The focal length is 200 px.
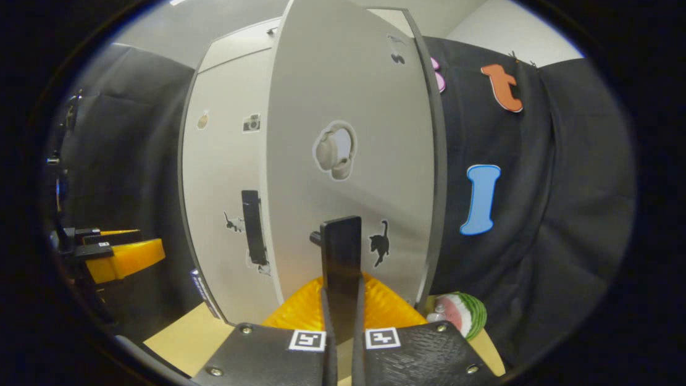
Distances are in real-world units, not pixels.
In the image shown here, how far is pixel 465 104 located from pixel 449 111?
5.9 centimetres

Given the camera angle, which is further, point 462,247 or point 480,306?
point 462,247

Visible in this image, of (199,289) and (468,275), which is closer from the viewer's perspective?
(199,289)

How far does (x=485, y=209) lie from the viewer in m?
0.443

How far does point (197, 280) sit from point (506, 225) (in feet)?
2.814

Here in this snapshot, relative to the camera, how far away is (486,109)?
1.285ft

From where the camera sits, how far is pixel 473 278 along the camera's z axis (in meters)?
0.489

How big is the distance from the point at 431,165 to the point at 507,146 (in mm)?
420

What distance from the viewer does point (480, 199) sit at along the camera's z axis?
17.41 inches

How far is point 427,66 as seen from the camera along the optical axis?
17.9 centimetres

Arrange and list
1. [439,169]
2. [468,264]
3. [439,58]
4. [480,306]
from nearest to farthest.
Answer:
[439,169]
[480,306]
[439,58]
[468,264]

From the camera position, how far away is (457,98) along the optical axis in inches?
16.18

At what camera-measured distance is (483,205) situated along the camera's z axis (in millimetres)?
442

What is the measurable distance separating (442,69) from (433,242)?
0.530 m

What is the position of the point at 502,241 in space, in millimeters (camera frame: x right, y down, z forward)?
(477, 162, 438)

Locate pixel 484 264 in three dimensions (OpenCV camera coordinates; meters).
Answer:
(0.443, 0.253, 0.469)

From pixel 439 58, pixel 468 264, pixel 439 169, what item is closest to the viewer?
pixel 439 169

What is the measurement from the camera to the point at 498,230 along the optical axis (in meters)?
0.438

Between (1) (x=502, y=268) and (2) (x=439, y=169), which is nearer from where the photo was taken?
(2) (x=439, y=169)

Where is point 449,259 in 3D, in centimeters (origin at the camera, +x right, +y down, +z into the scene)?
(31.1, 21.9, 49.5)

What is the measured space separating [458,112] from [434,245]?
0.418 m

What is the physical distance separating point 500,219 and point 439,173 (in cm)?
43.0

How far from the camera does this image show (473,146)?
423mm
